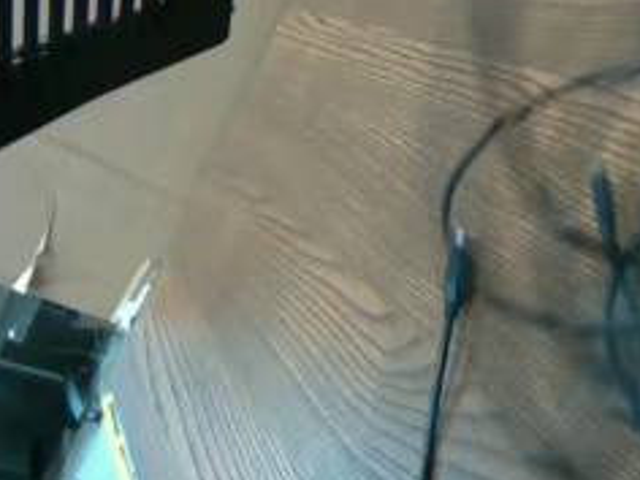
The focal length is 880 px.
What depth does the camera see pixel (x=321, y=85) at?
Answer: approx. 75.3 cm
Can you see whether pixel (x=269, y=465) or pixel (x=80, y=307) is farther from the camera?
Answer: pixel (x=80, y=307)
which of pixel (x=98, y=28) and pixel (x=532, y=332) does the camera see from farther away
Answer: pixel (x=532, y=332)
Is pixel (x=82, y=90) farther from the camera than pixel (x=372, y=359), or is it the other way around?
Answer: pixel (x=372, y=359)
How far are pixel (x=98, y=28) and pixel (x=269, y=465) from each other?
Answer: approx. 43.9 cm
